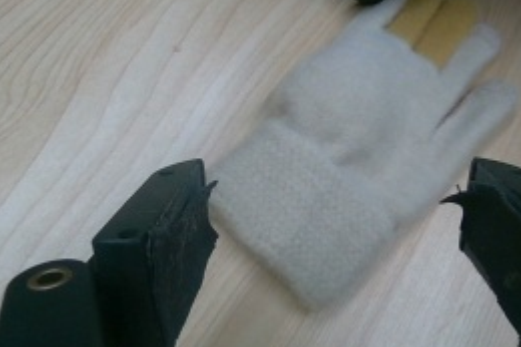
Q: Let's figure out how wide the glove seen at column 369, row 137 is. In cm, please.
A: 9.0
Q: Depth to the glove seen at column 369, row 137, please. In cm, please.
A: 19.4
